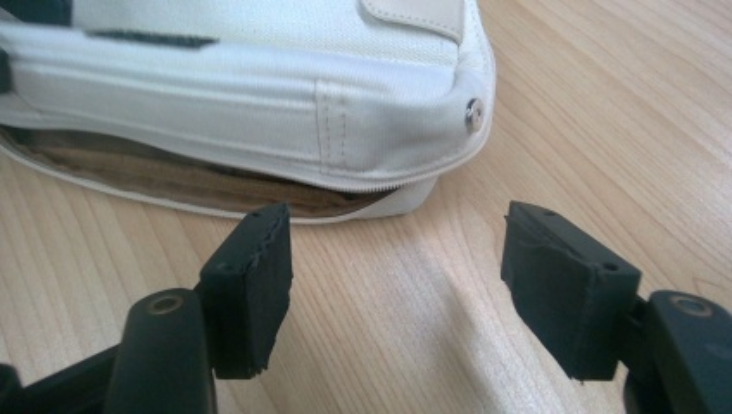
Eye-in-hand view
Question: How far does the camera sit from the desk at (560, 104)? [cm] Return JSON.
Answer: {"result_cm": 17.6}

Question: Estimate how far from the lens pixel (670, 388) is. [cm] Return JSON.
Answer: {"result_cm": 5.4}

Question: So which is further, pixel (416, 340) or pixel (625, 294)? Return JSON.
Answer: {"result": "pixel (416, 340)"}

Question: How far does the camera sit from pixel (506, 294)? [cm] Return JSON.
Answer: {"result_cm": 14.1}

